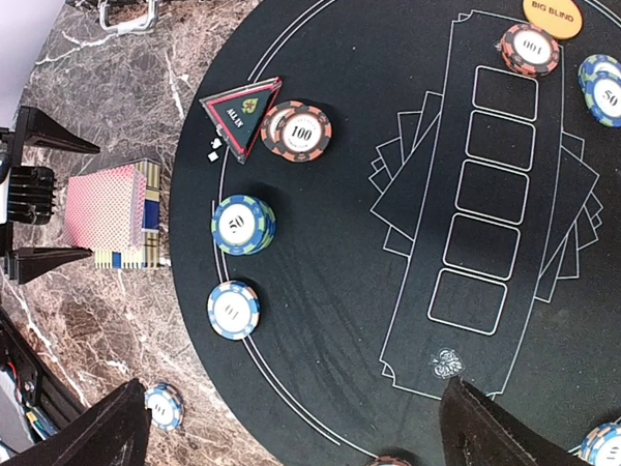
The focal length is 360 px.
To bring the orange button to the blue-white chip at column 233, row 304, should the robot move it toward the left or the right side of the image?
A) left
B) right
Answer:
A)
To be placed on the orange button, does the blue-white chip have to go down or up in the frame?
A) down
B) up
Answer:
B)
